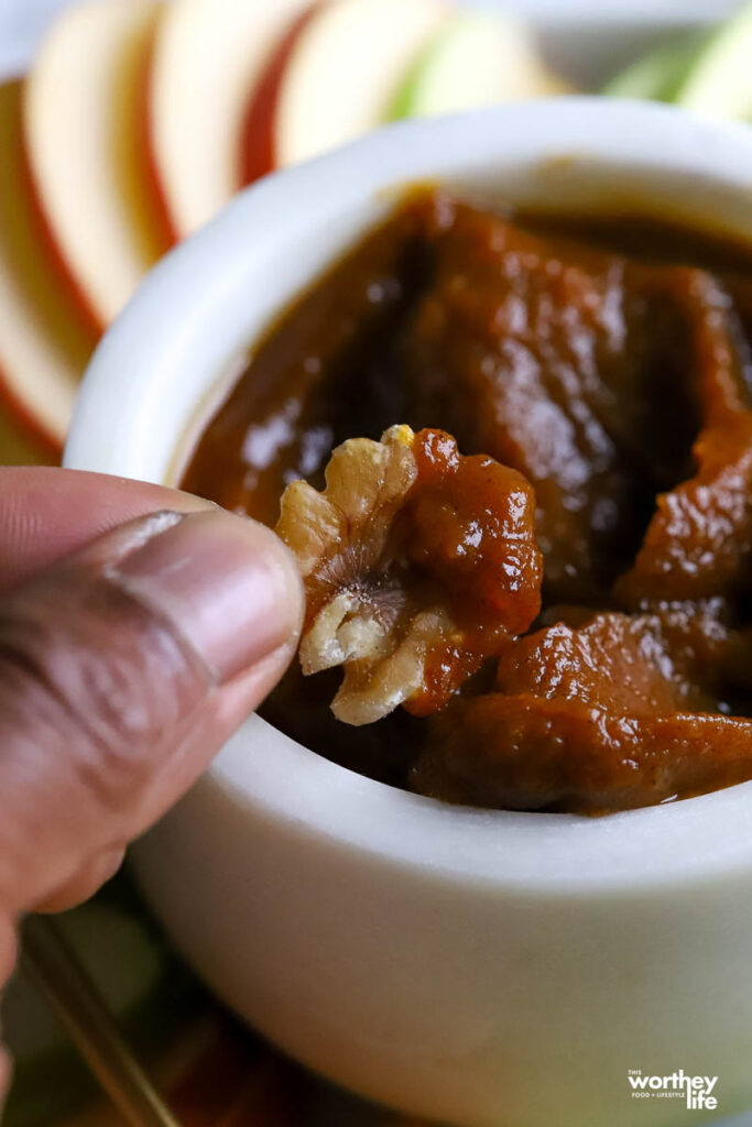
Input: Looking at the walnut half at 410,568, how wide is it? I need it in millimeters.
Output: 27 millimeters.
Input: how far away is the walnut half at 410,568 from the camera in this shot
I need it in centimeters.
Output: 18.0 centimeters.
